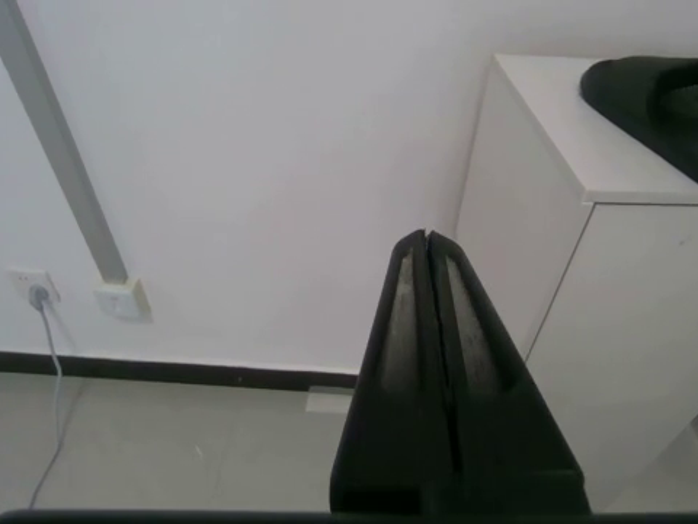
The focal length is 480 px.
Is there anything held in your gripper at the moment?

No, the gripper's fingers are together with nothing visible between them.

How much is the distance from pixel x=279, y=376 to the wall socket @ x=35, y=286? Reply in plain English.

Measured in 3D, the distance from pixel x=279, y=376 to the wall socket @ x=35, y=286 is 376 mm.

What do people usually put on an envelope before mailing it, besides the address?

A postage stamp

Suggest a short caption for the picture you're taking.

Robot gripper facing a white wall and cabinet

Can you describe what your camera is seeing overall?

I see the corner of a plain indoor space with a white wall, a dark baseboard and a pale, shiny floor. A white cabinet stands on the right with a dark object on top, and on the left a cable is plugged in low on the wall near a grey strip of trunking. My black gripper fingers point into the middle of the view.

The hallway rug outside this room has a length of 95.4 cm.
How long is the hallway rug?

The hallway rug is 95.4 cm long.

